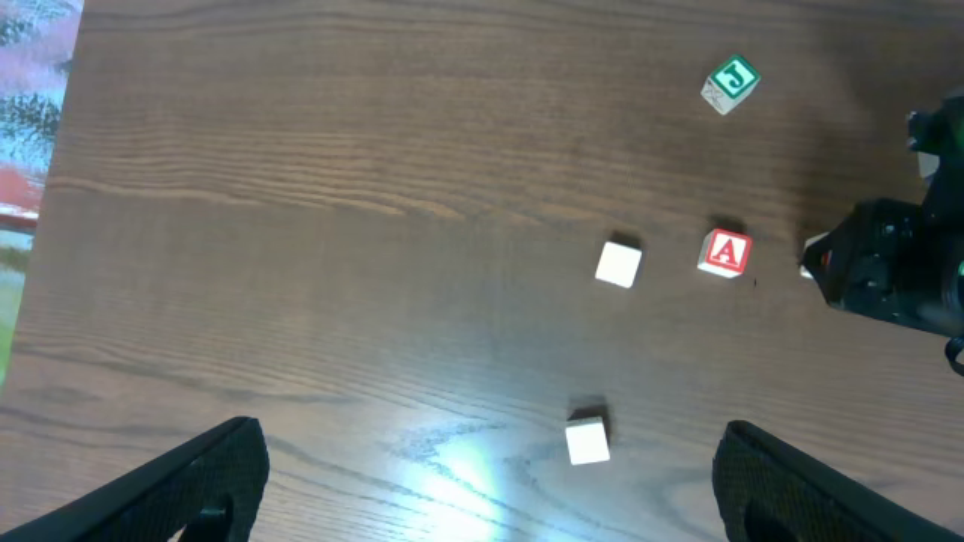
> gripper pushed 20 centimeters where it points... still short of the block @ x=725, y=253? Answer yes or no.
yes
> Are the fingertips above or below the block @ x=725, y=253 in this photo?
The fingertips appear below the block @ x=725, y=253 in the photo.
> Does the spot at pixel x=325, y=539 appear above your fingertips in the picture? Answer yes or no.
No.
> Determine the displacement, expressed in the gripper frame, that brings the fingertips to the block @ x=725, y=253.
The gripper should go 19.0 centimeters to the right, 8.5 centimeters down and 28.3 centimeters forward.
